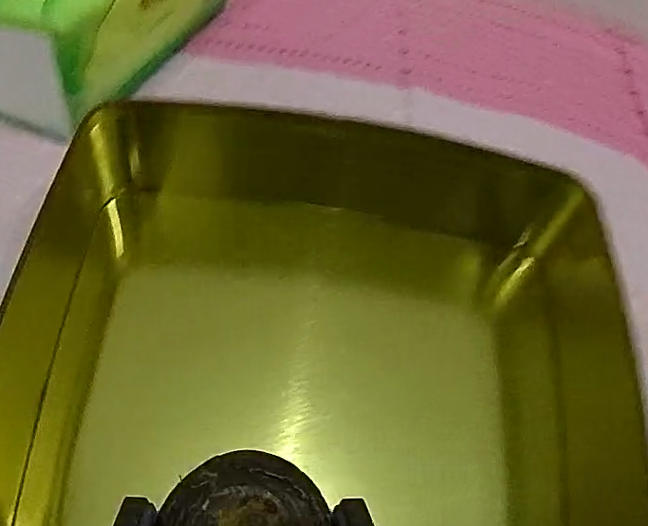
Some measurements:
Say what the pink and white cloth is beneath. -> The gold tin and the green packet
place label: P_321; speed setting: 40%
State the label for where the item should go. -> The item should go to P_321.
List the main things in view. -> Gold tin, green and white packet, pink and white cloth, dark gripper part
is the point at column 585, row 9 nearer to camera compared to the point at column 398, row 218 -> nope
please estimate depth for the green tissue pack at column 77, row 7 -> I'd say 19.5 cm.
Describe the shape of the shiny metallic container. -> Rectangular with rounded corners
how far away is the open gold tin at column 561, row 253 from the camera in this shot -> 20.8 cm, roughly.
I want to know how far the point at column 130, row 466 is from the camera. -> Somewhere near 16.0 cm.
